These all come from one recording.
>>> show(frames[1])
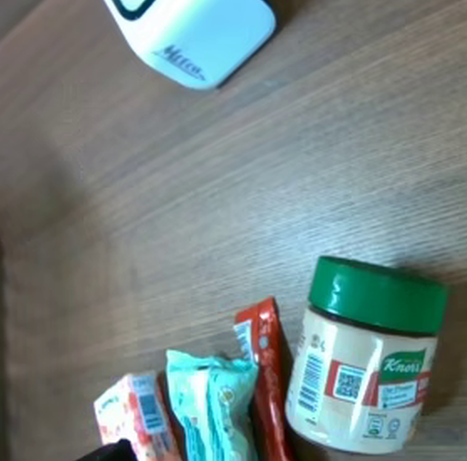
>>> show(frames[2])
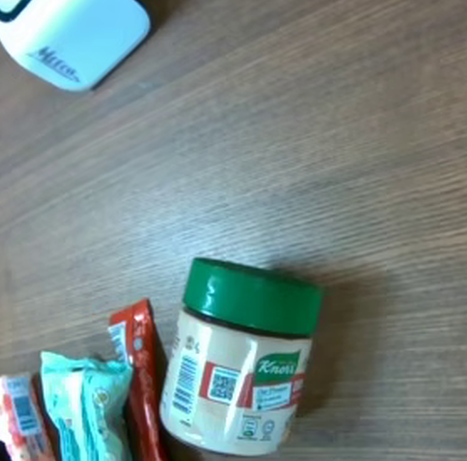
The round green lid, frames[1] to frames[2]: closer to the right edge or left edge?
left edge
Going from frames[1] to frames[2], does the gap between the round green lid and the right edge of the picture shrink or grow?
grow
